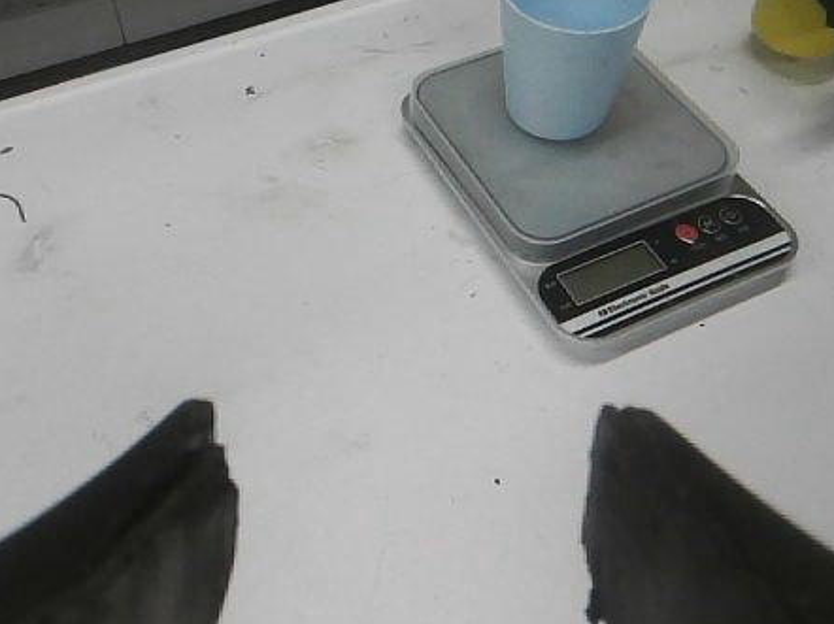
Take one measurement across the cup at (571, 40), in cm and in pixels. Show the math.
True size ≈ 6.5 cm
Endpoints: (502, 40), (636, 40)
Apparent size = 636 - 502 = 134 px
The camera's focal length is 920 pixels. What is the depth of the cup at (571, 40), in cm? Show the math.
Depth = focal length * true size / apparent size = 920 * 6.5 / 134 = 44.6 cm
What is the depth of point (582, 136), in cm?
50.4
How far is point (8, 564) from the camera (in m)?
0.077
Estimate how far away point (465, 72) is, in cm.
53.7
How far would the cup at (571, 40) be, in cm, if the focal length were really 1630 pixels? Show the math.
Depth = focal length * true size / apparent size = 1630 * 6.5 / 134 = 79.1 cm
